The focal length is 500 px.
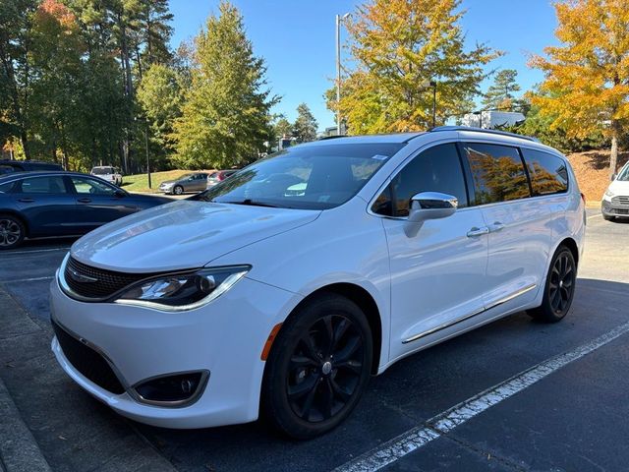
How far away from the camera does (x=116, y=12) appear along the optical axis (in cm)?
5016

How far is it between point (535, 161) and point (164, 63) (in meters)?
60.8

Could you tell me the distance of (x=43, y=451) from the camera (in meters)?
2.64

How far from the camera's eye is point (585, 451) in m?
2.73

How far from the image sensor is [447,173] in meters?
3.68

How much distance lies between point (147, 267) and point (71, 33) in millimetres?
43558

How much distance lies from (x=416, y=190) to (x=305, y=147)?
1184 mm

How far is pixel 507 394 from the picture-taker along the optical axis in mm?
3383

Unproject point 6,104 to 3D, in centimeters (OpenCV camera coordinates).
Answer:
(-2024, -862, 3291)

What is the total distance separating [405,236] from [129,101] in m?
43.9

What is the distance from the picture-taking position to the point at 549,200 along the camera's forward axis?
15.2 feet

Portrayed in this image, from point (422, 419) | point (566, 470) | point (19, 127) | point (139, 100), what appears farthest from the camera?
point (139, 100)

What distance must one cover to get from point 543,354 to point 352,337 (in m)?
2.10

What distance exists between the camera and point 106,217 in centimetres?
1004

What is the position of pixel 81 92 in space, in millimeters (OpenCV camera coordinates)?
(-17666, -10822, 37906)

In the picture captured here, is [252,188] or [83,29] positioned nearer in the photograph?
[252,188]

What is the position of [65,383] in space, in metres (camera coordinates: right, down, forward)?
(-1.69, 1.01, 3.41)

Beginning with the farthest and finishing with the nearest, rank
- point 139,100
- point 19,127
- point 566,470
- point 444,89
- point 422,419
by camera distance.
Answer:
point 139,100 → point 19,127 → point 444,89 → point 422,419 → point 566,470

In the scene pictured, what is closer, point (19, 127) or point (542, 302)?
point (542, 302)

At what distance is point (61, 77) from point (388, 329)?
4035 cm

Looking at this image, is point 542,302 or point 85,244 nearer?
point 85,244

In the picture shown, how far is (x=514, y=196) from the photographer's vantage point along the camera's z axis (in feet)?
13.8

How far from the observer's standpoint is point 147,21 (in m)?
53.1
